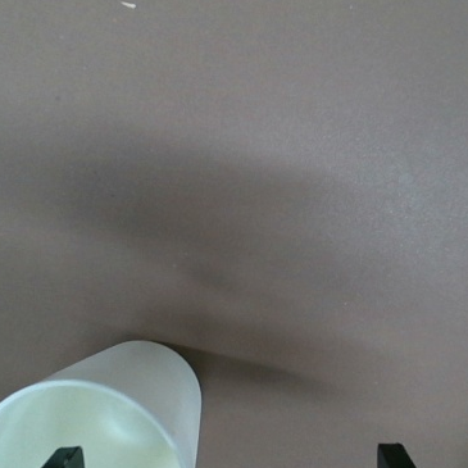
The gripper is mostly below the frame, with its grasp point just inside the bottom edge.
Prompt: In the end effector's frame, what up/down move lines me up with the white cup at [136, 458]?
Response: down 3.3 cm

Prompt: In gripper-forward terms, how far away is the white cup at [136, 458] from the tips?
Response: roughly 6.0 cm

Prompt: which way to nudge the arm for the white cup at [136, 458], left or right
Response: left

